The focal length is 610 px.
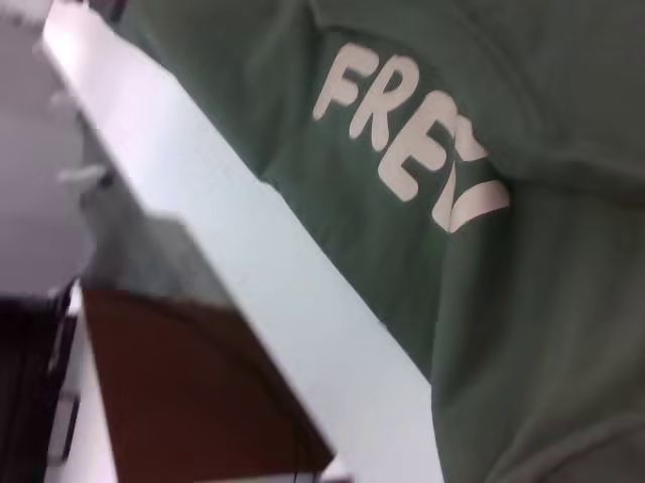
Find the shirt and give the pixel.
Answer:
(524, 200)

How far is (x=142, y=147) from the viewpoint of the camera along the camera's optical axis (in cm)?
52.3

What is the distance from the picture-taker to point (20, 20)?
2.376 ft

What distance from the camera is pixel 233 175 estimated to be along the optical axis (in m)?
0.435

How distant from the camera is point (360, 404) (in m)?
0.316

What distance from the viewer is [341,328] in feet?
1.103

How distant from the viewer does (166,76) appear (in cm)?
51.8

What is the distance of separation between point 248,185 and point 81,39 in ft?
1.137

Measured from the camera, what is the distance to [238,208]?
0.425 metres

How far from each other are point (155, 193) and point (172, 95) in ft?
0.274

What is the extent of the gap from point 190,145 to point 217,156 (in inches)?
1.44

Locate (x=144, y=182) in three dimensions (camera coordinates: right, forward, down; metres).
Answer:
(-0.153, 0.511, -0.050)

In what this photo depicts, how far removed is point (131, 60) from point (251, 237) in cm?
25.6

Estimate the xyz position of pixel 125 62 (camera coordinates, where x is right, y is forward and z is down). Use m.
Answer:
(-0.188, 0.570, -0.167)

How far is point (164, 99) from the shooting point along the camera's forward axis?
0.514 m
